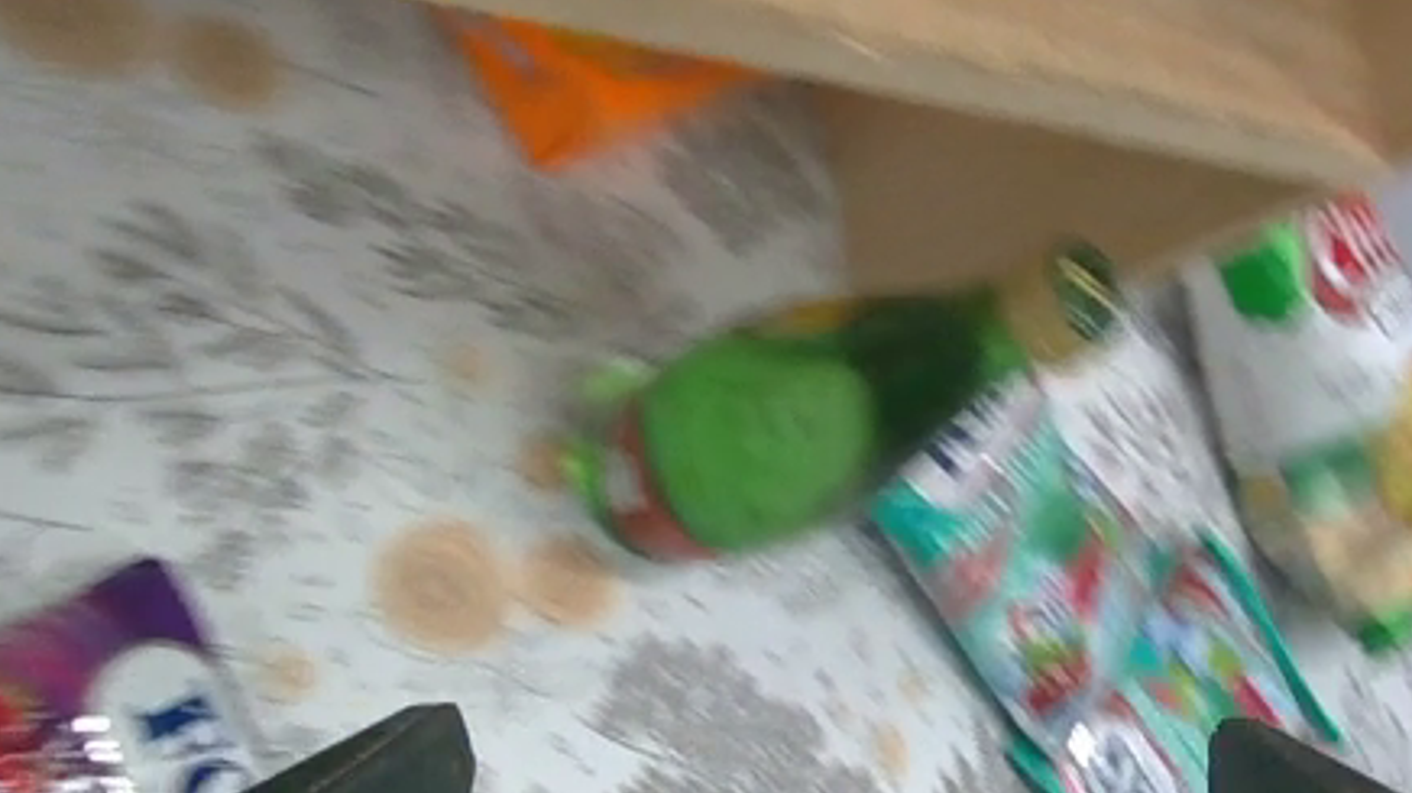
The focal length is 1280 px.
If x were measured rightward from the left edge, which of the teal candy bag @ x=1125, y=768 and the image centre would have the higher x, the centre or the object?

The object.

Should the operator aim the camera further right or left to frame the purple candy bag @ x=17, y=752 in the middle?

Left.

